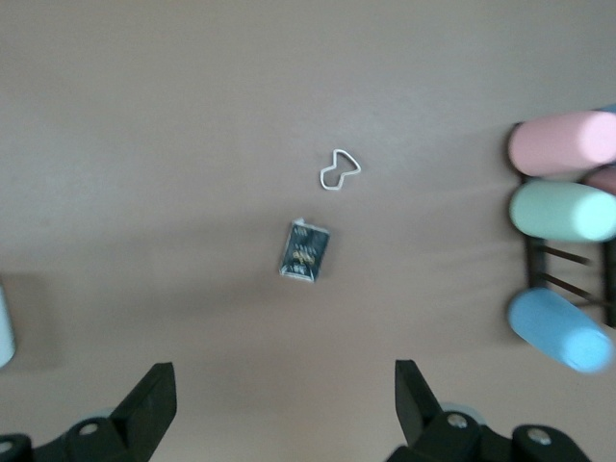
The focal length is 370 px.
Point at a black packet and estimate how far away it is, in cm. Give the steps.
Pixel: (306, 243)
Edge pixels: (297, 278), (312, 225)
Span in the image = √((312 − 297)² + (278 − 225)²) = 55 px
Actual span ≈ 7.8 cm
Depth = focal length × actual span / span in the image = 370 × 7.8 / 55 = 52.5 cm
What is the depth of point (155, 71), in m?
0.504
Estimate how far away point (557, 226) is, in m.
0.430
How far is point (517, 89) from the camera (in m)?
0.494
